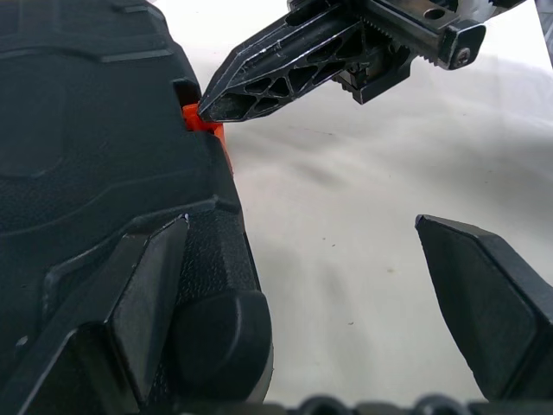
the surface at (x=130, y=201) vs the surface at (x=477, y=153) farther - The surface at (x=477, y=153).
the surface at (x=168, y=327) to the surface at (x=254, y=171) dist - 12 cm.
the surface at (x=151, y=252) distance from viewpoint - 8 cm.
distance between the surface at (x=95, y=149) and the surface at (x=477, y=153) - 22 cm.
